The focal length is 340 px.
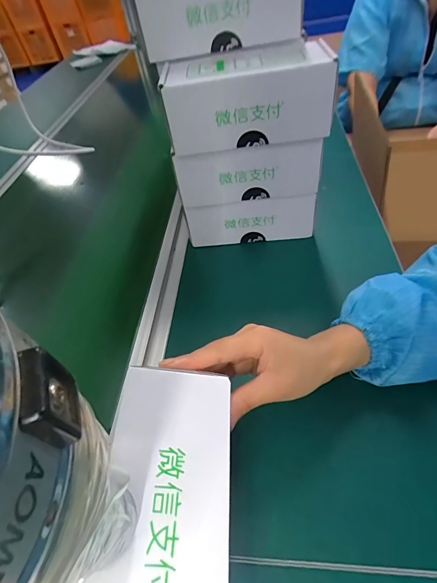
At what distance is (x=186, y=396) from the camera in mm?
239

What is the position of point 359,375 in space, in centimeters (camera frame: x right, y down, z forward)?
(14.4, 8.6, 34.8)

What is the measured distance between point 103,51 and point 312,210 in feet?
6.915

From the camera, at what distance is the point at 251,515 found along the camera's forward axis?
0.933 feet

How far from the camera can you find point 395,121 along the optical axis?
1169mm

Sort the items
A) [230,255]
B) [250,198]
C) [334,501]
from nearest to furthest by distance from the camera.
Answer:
[334,501] < [250,198] < [230,255]

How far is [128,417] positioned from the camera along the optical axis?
223mm

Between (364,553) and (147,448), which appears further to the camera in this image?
(364,553)

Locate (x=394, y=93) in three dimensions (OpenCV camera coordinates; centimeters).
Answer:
(52.2, -58.8, 101.3)

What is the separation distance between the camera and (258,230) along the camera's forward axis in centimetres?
51.4

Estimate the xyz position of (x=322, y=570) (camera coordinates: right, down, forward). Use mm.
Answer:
(79, 211, 259)

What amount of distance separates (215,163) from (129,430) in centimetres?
33.1

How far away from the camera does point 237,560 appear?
26.3cm

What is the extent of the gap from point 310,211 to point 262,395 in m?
0.308

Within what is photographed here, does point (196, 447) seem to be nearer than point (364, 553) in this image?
Yes

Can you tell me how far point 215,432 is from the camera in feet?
0.747

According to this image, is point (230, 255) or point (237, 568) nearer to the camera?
point (237, 568)

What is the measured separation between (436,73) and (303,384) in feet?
3.389

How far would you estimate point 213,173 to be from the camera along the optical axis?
0.440 metres

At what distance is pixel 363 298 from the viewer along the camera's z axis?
1.132 ft

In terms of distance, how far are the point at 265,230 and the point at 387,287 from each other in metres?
0.222

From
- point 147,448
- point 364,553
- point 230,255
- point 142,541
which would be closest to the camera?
point 142,541

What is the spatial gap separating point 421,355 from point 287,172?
0.263m
